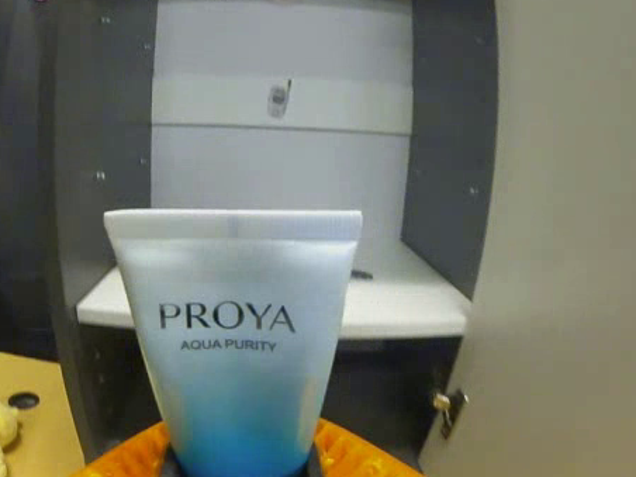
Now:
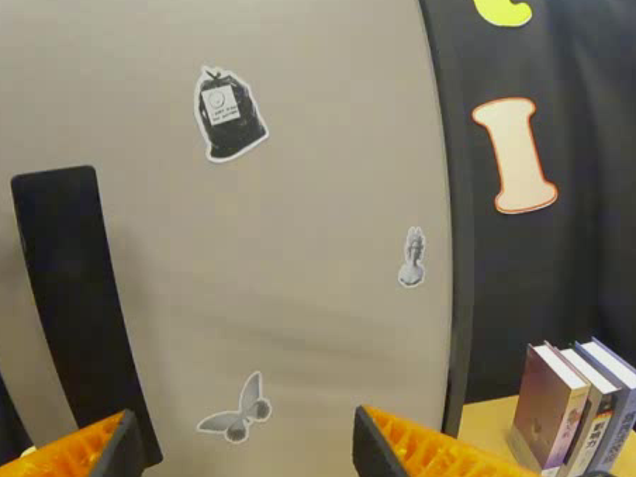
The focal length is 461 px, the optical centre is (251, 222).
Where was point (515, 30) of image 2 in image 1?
hidden
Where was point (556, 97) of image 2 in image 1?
hidden
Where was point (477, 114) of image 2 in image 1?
hidden
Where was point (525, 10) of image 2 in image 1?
out of view
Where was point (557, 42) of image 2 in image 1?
hidden
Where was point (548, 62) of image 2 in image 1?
hidden
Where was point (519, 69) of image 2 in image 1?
hidden
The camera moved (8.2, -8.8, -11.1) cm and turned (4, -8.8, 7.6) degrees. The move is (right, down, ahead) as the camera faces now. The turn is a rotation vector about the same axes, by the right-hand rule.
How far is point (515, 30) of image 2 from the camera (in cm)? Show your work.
Match in image 1: hidden, so can't triangulate
Estimated depth: about 90.9 cm
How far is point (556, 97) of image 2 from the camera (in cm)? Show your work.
Match in image 1: hidden, so can't triangulate
Estimated depth: about 89.1 cm
